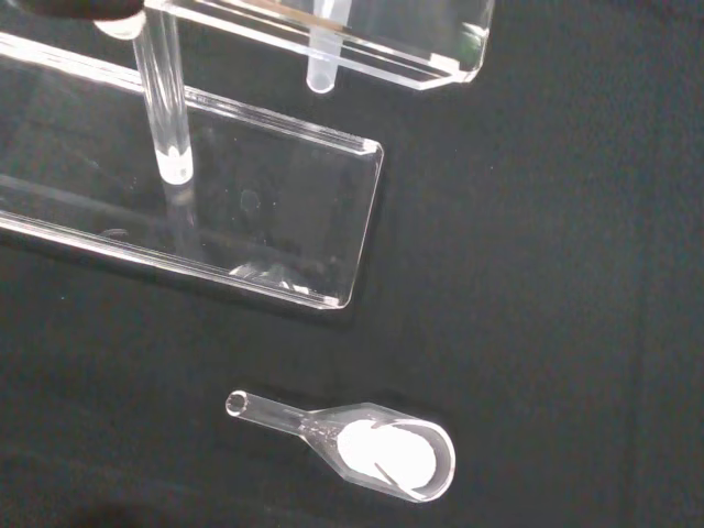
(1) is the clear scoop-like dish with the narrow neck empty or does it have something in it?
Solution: It has something in it.
(2) Is point 582,62 nearer to the camera than point 215,158, or the other way round? Use a full sentence.
Solution: Looking at point 215,158 and point 582,62, what sits nearer the lens is point 215,158.
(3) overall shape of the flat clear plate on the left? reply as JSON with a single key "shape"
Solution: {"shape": "rectangle with rounded corners"}
(4) Work out how far point 293,155 is from the camera's viewpoint. A rough figure will do. Use a full sentence.
Solution: The depth at point 293,155 is 36 centimetres.
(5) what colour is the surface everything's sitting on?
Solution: The surface is black or very dark grey.
(6) Which is farther out, point 133,295 or the stem located at 322,55? Use a full sentence.
Solution: Of point 133,295 and the stem located at 322,55, the one farther from the camera is point 133,295.
